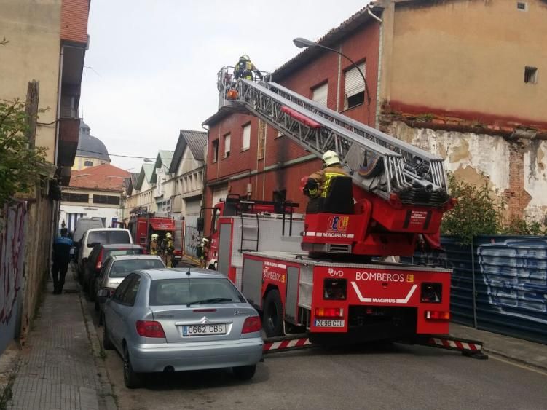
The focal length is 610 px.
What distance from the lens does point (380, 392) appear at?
24.4 ft

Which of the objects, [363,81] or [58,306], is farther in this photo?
[363,81]

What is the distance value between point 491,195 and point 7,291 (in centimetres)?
1339

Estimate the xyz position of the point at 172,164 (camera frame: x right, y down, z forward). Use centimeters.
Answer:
(-845, -334, 5095)

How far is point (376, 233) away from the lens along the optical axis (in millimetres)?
9813

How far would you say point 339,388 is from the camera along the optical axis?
7.62 meters

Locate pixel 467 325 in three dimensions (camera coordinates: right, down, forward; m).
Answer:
(4.12, 2.56, 13.07)

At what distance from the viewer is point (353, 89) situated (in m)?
19.1

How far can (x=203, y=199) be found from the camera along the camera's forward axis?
3822 cm

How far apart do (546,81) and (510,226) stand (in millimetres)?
5576

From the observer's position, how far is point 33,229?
37.6 ft

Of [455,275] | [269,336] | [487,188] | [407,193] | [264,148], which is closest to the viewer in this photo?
[407,193]

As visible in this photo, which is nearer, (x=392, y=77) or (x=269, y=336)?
(x=269, y=336)

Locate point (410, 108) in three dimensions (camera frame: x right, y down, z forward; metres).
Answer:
(3.90, -2.74, 17.51)

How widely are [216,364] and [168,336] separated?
0.66 metres

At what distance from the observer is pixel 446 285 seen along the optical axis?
984 cm

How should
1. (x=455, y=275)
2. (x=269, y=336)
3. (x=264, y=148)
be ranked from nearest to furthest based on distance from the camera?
(x=269, y=336) → (x=455, y=275) → (x=264, y=148)

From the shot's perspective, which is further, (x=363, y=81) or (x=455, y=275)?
(x=363, y=81)

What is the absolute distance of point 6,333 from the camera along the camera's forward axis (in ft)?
28.7

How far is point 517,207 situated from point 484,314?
6.37 m

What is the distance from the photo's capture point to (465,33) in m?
18.1

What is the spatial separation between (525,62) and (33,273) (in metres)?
15.2

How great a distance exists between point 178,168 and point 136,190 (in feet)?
93.4
